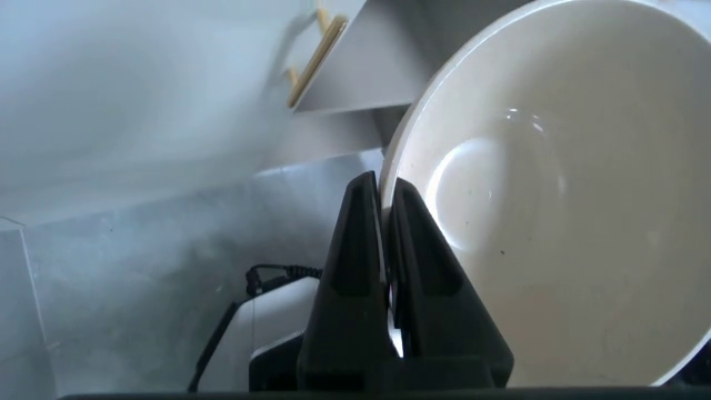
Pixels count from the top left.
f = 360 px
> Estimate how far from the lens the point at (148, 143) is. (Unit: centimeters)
43.8
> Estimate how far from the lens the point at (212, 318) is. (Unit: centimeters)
81.8
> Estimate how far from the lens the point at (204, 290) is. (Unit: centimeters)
82.3
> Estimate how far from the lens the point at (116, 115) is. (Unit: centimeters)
34.5
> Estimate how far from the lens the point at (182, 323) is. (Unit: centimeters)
78.7
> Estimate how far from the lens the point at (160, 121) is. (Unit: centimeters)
38.8
